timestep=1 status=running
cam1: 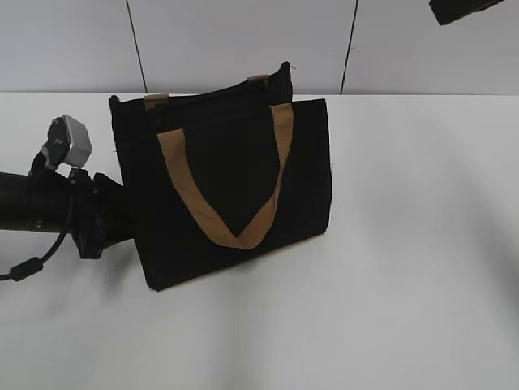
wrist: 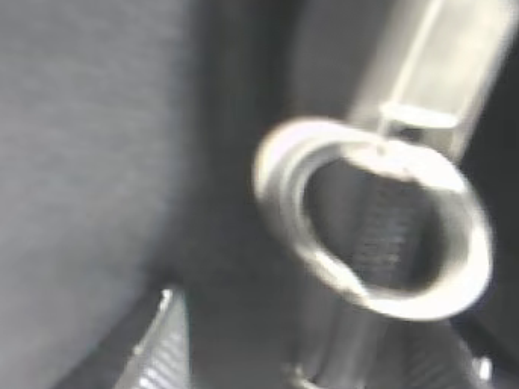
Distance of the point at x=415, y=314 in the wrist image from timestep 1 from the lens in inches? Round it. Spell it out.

four inches

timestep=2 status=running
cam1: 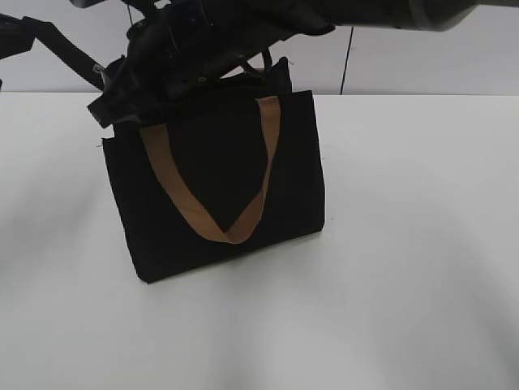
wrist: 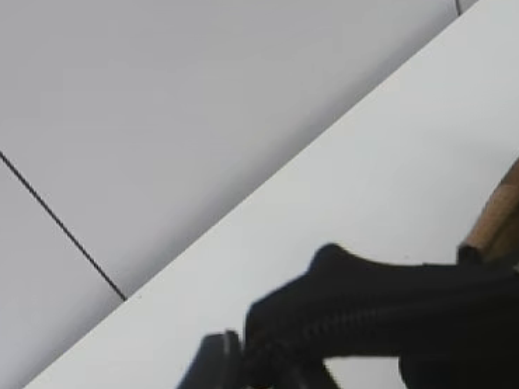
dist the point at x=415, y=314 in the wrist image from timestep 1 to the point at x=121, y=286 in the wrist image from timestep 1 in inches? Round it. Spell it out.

two inches

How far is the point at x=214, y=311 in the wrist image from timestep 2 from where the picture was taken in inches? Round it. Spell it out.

sixteen inches

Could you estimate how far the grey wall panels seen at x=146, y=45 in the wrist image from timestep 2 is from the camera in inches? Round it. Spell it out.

eighteen inches

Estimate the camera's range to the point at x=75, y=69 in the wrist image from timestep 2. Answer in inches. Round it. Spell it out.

seventeen inches

